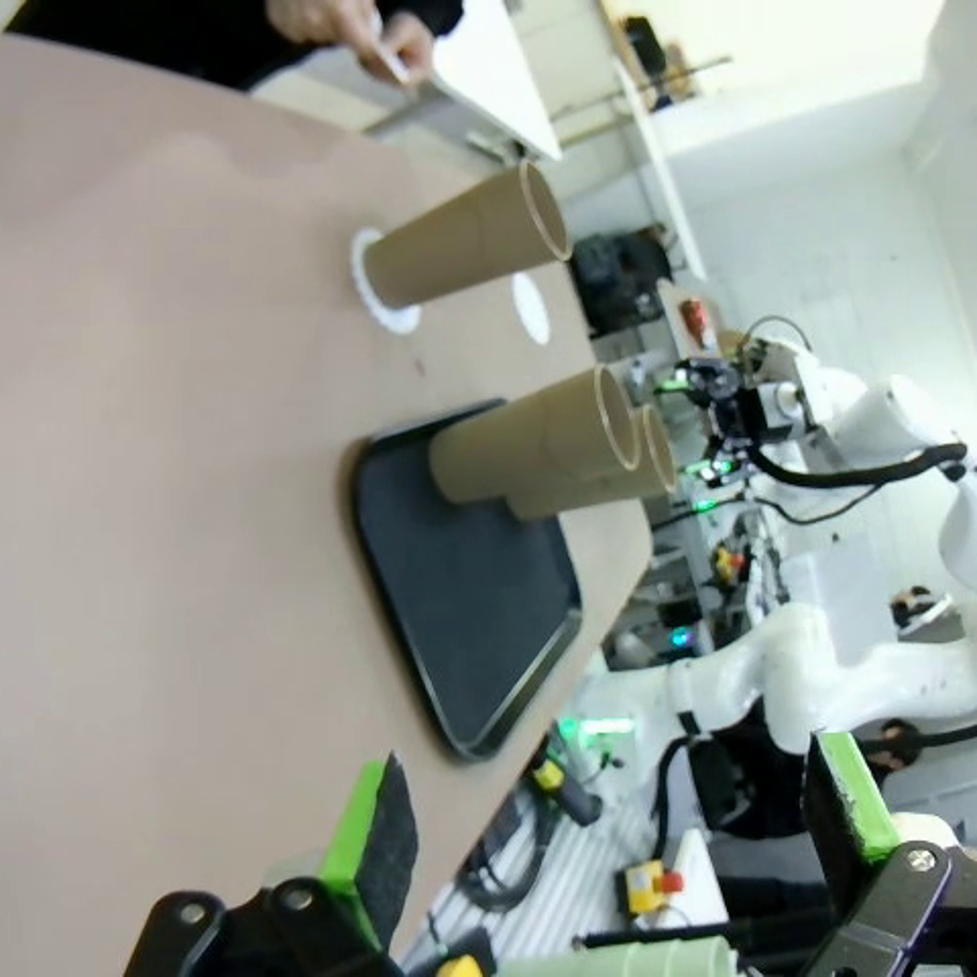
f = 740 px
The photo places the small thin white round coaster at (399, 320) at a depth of 63 centimetres.
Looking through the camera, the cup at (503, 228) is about 54 centimetres away.
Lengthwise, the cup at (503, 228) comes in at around 17 centimetres.
